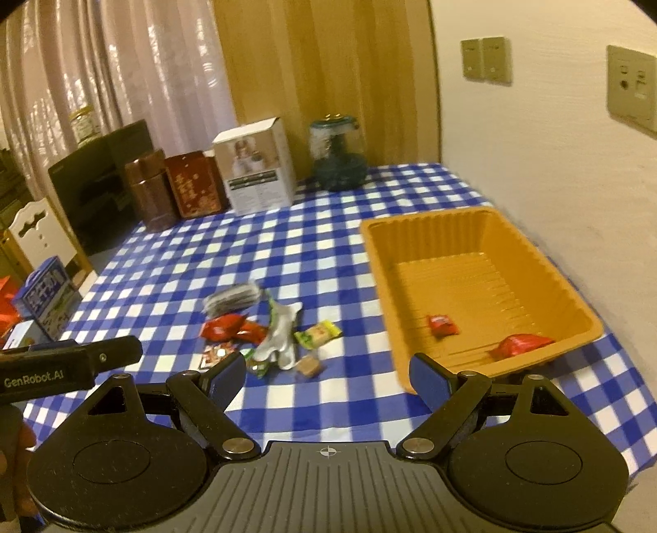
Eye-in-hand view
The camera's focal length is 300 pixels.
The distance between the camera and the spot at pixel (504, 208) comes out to 51.2 centimeters.
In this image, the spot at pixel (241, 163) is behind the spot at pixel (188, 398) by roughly 51.9 centimeters.
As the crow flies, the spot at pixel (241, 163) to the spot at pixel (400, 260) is 39.2 centimeters.
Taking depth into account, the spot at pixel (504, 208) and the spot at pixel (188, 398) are 60.7 centimeters apart.
